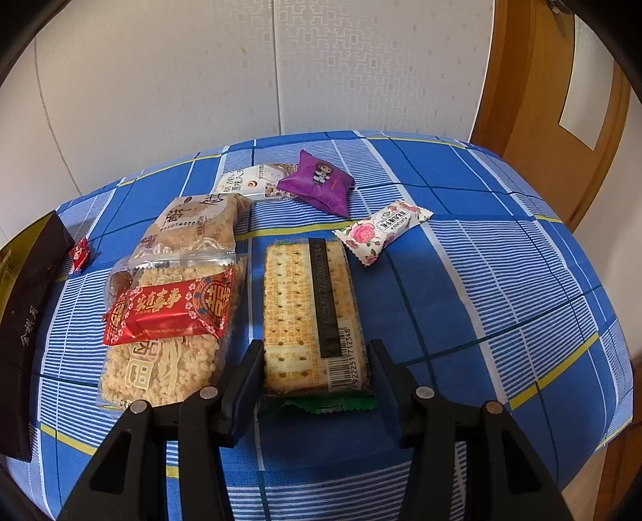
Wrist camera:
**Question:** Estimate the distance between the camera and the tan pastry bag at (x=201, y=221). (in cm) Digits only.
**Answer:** 14.0

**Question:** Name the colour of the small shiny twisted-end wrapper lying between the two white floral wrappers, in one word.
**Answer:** Purple

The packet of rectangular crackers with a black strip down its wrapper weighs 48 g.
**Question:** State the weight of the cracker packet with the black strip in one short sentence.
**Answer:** The cracker packet weighs 48 g.

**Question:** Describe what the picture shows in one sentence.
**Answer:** Several wrapped snacks and sweets, including a packet of crackers, lie on a table covered with a blue checked cloth, with black gripper fingers reaching in from the bottom edge.

